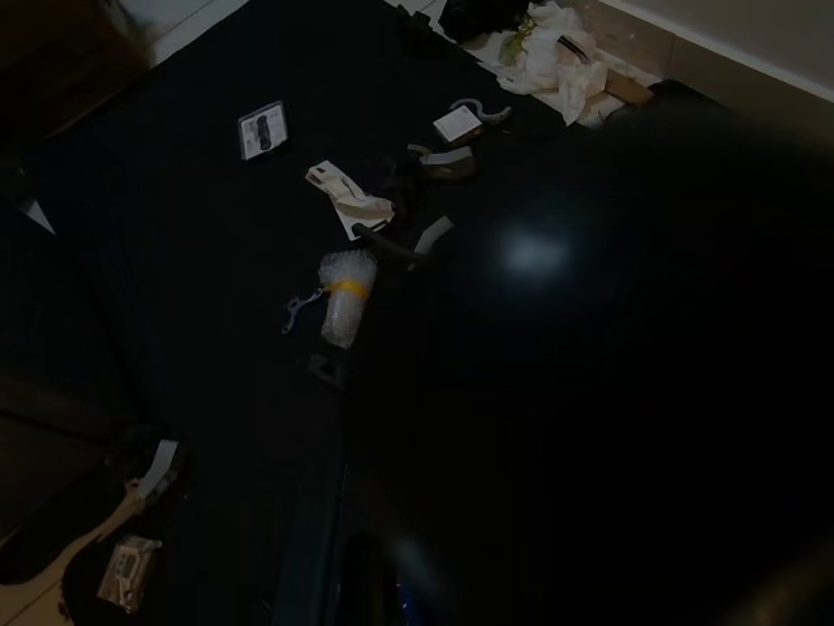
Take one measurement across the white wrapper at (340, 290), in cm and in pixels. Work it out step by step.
Actual size ~ 14.5 cm
Edges: (325, 338), (354, 251)
Size in the image = sqrt((354 - 325)**2 + (338 - 251)**2) = 92 px
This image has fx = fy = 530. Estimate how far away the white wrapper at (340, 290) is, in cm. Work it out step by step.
Distance from the camera = focal length * actual size / size in the image = 530 * 14.5 / 92 = 83.5 cm
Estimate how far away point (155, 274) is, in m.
0.99
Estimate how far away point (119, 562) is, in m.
0.75
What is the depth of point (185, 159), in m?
1.12
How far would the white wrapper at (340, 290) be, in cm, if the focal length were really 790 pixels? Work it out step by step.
Distance from the camera = focal length * actual size / size in the image = 790 * 14.5 / 92 = 124.5 cm
